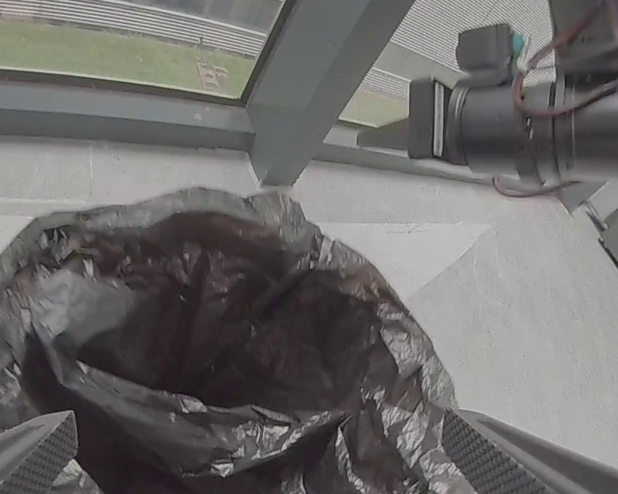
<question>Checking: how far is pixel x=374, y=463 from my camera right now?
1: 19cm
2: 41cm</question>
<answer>1</answer>
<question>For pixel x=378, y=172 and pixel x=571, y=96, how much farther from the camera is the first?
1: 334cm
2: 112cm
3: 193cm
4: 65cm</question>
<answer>4</answer>
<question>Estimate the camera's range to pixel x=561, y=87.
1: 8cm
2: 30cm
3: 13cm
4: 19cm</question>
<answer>4</answer>
